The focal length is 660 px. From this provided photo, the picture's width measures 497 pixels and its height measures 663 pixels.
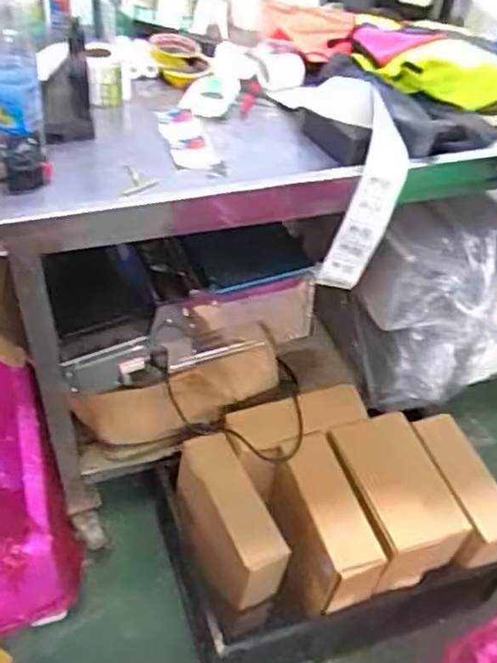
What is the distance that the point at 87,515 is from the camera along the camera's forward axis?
1.299m

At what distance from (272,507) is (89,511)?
0.392m

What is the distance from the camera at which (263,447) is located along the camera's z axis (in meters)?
1.169

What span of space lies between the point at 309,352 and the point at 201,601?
0.590 m

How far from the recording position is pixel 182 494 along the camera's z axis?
48.64 inches

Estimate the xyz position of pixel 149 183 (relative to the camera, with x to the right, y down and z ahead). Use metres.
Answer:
(-0.137, -0.203, 0.914)

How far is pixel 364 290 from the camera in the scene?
3.778 feet

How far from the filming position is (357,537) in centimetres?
106.8

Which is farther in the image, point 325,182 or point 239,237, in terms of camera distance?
point 239,237

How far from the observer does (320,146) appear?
1.033m

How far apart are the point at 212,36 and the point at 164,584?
1048mm

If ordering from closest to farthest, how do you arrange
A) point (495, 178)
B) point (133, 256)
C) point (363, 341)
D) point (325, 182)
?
point (325, 182), point (495, 178), point (133, 256), point (363, 341)

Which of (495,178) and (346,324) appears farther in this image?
(346,324)

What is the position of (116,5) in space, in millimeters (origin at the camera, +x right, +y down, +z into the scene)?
(-235, -578, 1192)

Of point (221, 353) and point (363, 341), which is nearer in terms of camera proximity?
point (221, 353)

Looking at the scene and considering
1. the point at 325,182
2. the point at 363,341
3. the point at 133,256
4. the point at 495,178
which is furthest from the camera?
the point at 363,341

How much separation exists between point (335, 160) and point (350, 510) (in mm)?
563

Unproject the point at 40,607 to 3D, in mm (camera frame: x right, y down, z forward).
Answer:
(-364, 482, 1133)

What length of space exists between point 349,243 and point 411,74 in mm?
274

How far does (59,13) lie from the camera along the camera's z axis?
1.228 meters

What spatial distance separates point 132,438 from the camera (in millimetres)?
1236

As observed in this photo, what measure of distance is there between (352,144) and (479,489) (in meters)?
0.653

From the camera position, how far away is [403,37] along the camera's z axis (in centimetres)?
110.8
